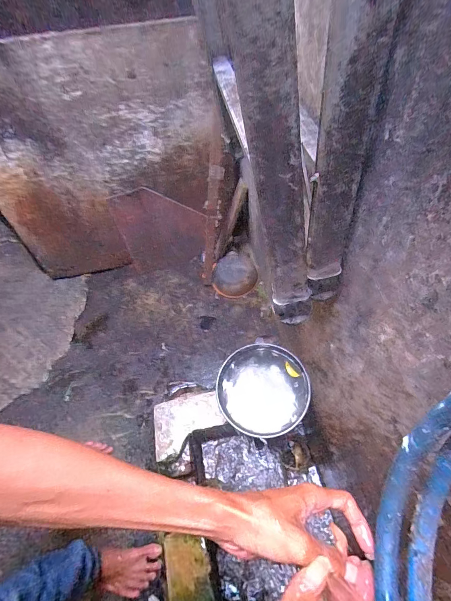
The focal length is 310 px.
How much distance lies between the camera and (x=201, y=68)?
2.928 feet

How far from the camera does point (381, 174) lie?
1.026 feet

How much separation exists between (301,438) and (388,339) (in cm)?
79.2

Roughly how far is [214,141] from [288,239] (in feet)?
2.758

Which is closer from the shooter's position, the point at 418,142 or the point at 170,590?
the point at 418,142

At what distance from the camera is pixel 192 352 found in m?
1.154

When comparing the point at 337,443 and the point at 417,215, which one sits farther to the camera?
the point at 337,443

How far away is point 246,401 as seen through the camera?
0.927m

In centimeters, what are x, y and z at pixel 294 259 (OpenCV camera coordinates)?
(8.3, -4.8, 37.4)

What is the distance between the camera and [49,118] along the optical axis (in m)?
0.949

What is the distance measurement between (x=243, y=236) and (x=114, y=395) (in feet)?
2.547

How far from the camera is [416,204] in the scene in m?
0.276

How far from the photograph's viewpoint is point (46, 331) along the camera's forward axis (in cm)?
126.7

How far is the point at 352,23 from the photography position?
0.768ft

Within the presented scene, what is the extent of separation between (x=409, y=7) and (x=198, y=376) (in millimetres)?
1013

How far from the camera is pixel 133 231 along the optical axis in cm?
125.6

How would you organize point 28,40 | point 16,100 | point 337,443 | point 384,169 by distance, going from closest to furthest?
1. point 384,169
2. point 337,443
3. point 28,40
4. point 16,100

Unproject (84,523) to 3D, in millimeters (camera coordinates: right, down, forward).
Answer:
(-114, 180, 252)

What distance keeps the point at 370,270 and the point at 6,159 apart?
3.691 feet

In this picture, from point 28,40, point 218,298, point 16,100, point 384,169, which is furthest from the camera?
point 218,298

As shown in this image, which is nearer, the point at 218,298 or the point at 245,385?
the point at 245,385

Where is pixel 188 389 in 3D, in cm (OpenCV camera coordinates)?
(-12.5, 30.4, 106.4)

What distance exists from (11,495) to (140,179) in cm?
106.4
